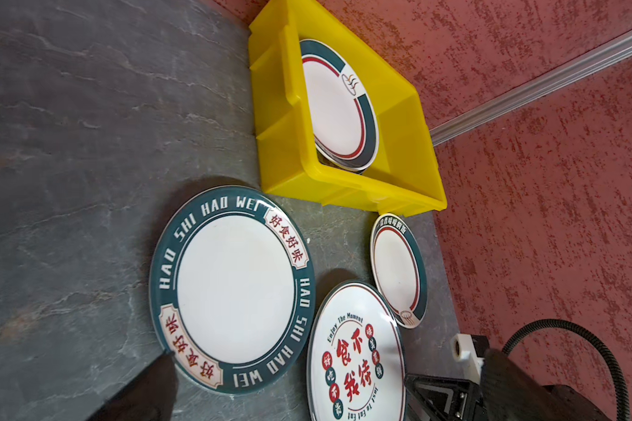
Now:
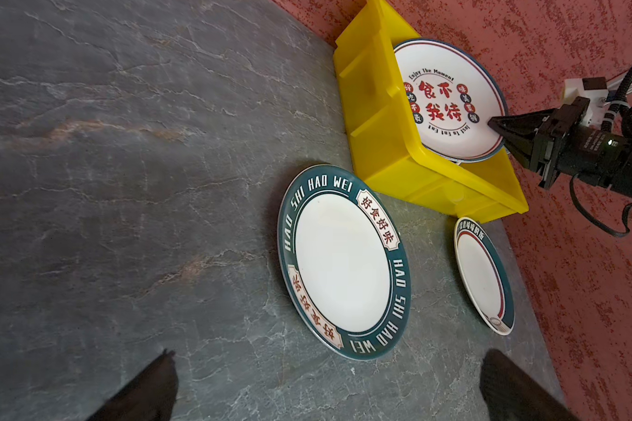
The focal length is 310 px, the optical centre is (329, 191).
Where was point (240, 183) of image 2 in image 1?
[99, 211]
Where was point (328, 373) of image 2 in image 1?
[200, 406]
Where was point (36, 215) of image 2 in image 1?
out of view
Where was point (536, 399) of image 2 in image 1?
on the gripper
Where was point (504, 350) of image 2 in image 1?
[412, 341]
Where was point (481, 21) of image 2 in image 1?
[410, 13]
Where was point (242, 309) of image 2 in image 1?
[88, 358]
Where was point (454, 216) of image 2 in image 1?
[376, 213]
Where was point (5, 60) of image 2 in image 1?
out of view
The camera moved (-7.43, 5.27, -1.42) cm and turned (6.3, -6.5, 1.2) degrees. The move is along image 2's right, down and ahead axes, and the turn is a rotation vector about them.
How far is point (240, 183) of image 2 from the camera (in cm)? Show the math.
Same point in image 1: (99, 211)
Lens distortion: small
Without the rotation = (99, 211) rotated by (-6.3, 6.5, -1.2) degrees = (148, 247)
Parallax in x = 148 - 240 = -92 px
Pixels from centre = 148 - 329 = -181 px
Depth = (focal length * move right - pixels from centre * move ahead) / parallax = (310 * (-7.43) - (-181) * (-1.42)) / (-92) = (-2303.3 - 257.02) / (-92) = -2560.32 / (-92) = 27.8 cm
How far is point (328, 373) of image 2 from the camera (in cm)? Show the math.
Same point in image 1: (200, 406)
Lens distortion: small, but non-square pixels can throw off triangulation
Estimated depth ~ 26.0 cm
